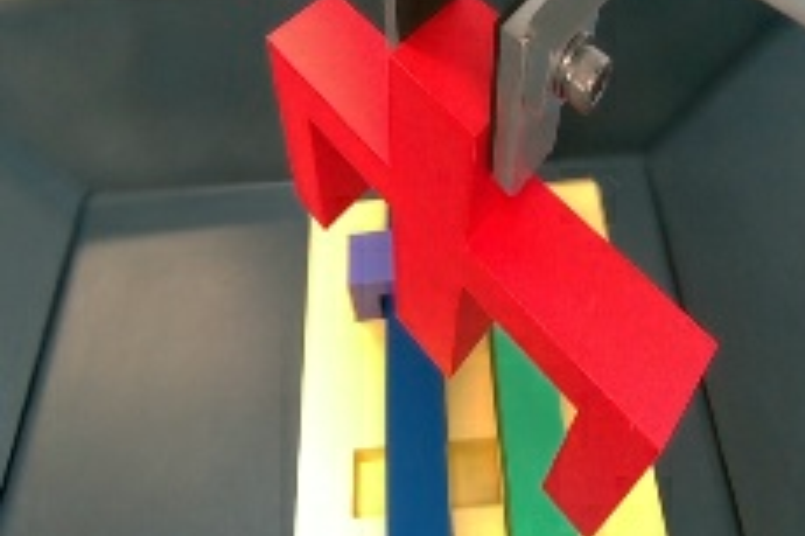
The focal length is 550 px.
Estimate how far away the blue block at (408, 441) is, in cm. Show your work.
Real size ≈ 3.6 cm
Edges: (385, 443), (445, 440)
Size in pixels = √((445 − 385)² + (443 − 440)²) = 60 px
Distance = focal length × real size / size in pixels = 550 × 3.6 / 60 = 33.0 cm
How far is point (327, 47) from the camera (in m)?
0.19
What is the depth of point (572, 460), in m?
0.17
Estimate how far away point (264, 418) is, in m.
0.42
